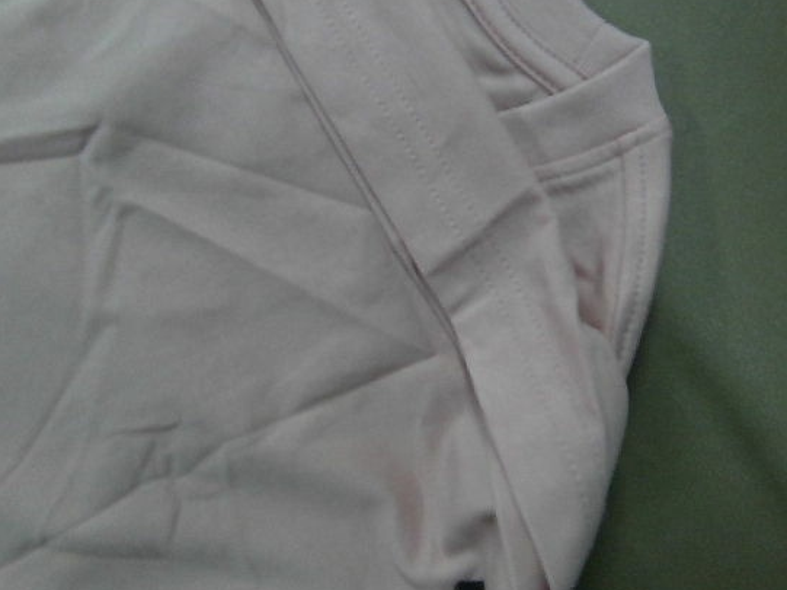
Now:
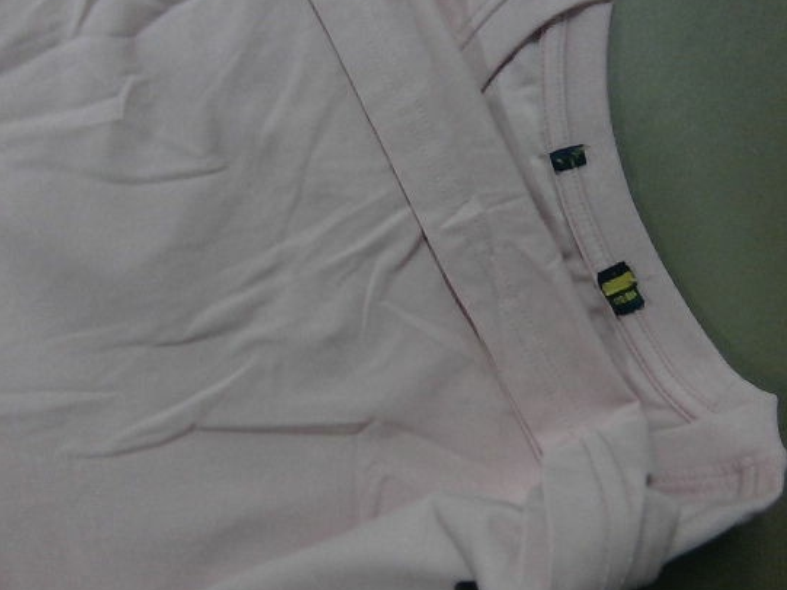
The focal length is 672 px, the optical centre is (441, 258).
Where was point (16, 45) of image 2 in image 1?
out of view
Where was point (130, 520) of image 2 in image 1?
out of view
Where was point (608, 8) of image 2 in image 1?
out of view
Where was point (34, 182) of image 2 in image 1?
out of view
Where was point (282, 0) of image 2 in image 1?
out of view
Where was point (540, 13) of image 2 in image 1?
out of view
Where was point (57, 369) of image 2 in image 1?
out of view
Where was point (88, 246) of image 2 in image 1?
out of view
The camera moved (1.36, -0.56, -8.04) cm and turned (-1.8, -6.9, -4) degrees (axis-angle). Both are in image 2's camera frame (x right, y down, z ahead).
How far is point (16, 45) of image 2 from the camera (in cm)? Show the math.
In image 1: out of view, so can't triangulate
Depth ≈ 28.5 cm
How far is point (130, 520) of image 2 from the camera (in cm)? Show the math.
In image 1: out of view, so can't triangulate
Depth ≈ 27.1 cm
